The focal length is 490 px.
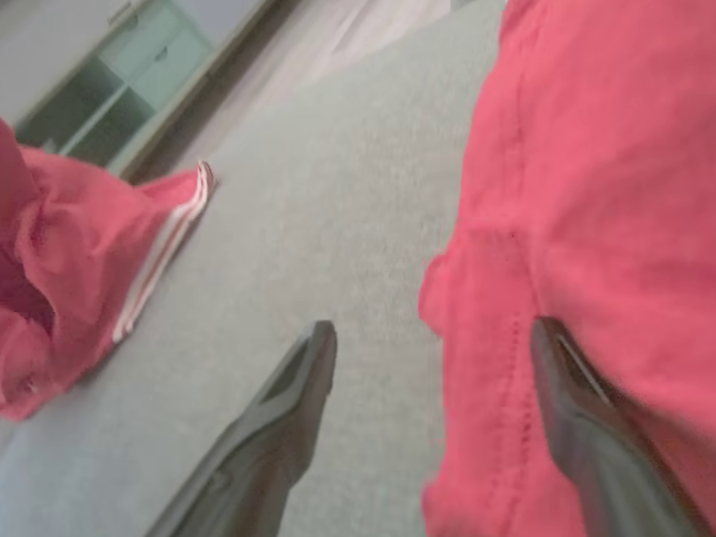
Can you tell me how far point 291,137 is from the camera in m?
0.363

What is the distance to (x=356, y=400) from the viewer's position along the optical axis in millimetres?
162

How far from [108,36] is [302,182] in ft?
7.253

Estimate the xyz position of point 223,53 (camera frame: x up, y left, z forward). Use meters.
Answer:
(1.017, 0.630, 2.477)

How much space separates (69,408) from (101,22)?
2.599m

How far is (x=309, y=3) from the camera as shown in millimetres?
2681

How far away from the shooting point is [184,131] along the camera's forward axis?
2.576m

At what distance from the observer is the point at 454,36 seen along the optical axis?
298mm

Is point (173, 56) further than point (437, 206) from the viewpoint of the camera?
Yes

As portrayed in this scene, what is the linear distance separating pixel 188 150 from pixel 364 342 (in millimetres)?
2288

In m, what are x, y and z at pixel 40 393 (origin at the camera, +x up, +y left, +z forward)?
(-0.091, 0.228, 0.376)

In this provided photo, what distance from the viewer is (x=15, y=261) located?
0.344m

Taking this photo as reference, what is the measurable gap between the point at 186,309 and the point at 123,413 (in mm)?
64

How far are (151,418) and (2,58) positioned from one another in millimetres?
2477

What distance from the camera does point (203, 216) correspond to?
0.380 m

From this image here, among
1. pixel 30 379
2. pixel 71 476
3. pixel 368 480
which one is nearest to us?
pixel 368 480

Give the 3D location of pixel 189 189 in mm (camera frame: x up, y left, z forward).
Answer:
(63, 134, 419)

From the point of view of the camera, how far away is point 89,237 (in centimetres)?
34.3

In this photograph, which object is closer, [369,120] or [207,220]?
[369,120]

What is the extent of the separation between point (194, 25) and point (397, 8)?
3.540ft

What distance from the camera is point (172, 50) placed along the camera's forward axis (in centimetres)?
227.3

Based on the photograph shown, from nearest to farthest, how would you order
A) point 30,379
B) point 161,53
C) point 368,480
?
1. point 368,480
2. point 30,379
3. point 161,53

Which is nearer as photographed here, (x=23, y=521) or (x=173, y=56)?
(x=23, y=521)
